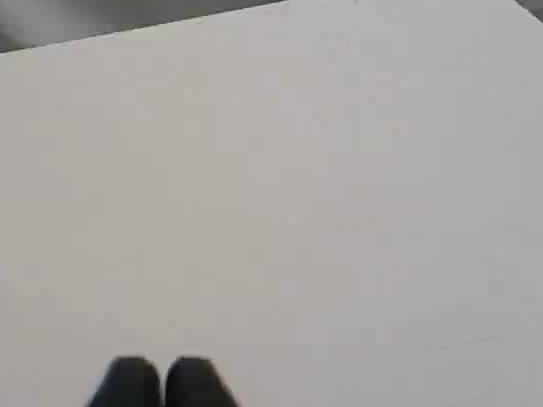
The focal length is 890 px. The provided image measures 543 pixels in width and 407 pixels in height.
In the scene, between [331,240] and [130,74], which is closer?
[331,240]

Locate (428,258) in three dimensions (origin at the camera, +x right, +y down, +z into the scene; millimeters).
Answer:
(73, 26, 436)

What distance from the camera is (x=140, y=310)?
1.337ft

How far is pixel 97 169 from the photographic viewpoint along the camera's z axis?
519mm

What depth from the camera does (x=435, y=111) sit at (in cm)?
55.8

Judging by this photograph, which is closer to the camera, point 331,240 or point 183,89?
point 331,240

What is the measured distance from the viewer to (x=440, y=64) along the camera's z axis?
0.613 metres

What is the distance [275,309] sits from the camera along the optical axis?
407 mm

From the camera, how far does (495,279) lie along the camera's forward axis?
1.383 feet

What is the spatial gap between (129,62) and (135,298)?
0.918 ft

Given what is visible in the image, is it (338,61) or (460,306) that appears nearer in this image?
(460,306)

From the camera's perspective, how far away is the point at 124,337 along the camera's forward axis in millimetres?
392

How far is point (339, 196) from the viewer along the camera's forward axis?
484 millimetres

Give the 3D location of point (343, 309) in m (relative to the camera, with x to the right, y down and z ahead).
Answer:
(0.032, 0.047, 0.406)

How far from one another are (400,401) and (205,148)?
0.744ft

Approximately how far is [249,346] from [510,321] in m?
0.111

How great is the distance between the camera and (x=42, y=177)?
514 millimetres

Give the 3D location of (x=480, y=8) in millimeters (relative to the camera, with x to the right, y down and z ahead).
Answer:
(150, -142, 686)

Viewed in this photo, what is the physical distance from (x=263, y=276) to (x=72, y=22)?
0.863 metres

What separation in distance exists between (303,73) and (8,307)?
284 millimetres

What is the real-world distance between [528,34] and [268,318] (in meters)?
0.338
